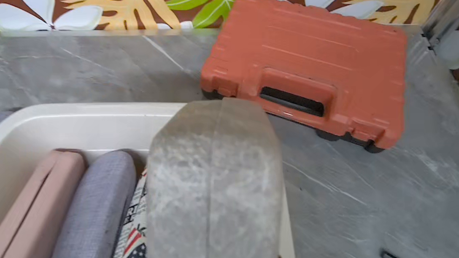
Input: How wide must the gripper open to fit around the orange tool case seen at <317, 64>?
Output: ~25.8 cm.
